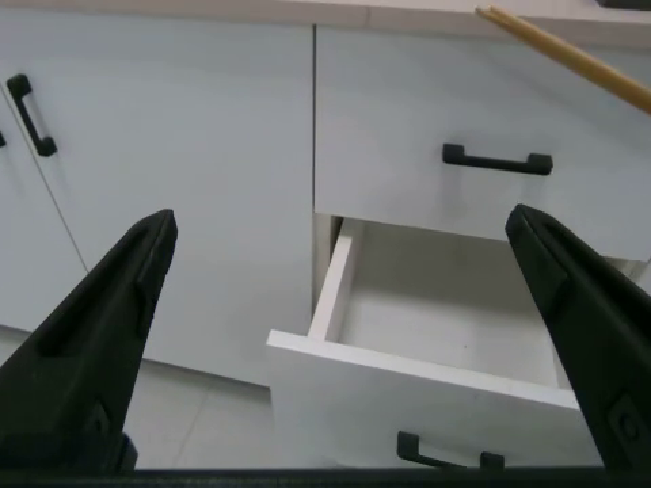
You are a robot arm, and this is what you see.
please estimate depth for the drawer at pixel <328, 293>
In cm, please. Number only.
50.5
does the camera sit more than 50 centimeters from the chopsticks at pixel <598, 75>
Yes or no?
No.
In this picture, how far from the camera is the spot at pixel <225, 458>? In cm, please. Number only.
81.1
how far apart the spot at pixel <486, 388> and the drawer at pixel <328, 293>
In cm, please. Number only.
19.3
